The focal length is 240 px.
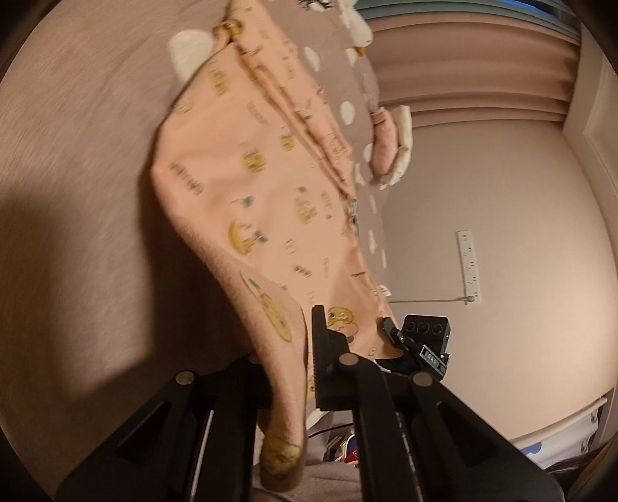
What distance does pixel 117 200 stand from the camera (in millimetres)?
81

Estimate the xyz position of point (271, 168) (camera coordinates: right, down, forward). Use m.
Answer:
(-0.035, -0.077, 0.209)

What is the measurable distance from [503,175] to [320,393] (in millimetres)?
1688

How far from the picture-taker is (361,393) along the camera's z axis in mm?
63

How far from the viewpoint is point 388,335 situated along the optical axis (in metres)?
0.266

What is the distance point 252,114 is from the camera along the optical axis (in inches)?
7.27

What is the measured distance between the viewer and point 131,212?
8.7 centimetres

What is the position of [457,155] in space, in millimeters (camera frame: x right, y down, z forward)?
(975, -642, 1254)

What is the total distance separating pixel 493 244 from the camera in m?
1.031

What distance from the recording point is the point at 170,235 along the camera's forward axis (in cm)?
10.7

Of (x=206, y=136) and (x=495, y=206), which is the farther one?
(x=495, y=206)

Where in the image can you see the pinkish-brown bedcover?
[77, 154]

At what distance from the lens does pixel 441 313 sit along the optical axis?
106.1 cm

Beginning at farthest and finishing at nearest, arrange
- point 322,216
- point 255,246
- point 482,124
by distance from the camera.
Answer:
1. point 482,124
2. point 322,216
3. point 255,246

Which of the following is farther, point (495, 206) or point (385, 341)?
point (495, 206)

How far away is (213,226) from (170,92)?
0.094m

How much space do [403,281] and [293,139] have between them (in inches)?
42.99

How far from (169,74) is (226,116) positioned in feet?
0.192
